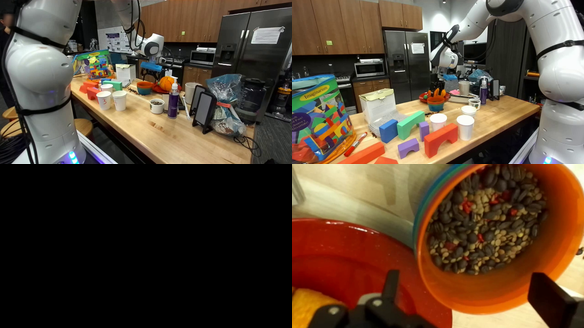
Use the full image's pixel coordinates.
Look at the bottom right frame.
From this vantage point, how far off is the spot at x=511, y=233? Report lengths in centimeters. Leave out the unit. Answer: 22.7
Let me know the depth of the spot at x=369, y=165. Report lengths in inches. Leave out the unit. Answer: 7.2
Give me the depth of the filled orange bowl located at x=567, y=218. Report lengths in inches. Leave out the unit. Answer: 7.8
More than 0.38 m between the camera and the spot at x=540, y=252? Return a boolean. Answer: False
